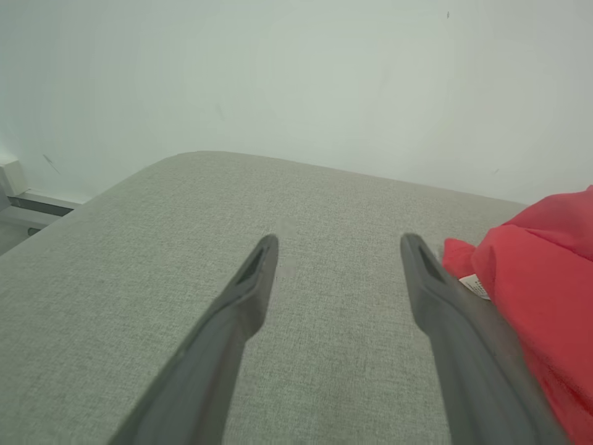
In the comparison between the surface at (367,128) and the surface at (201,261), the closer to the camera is the surface at (201,261).
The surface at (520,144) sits 53.2 cm from the camera.
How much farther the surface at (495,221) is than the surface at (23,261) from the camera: 7.0 cm.
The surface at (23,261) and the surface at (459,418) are 34.4 cm apart.
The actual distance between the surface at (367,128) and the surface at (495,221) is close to 32.5 cm.
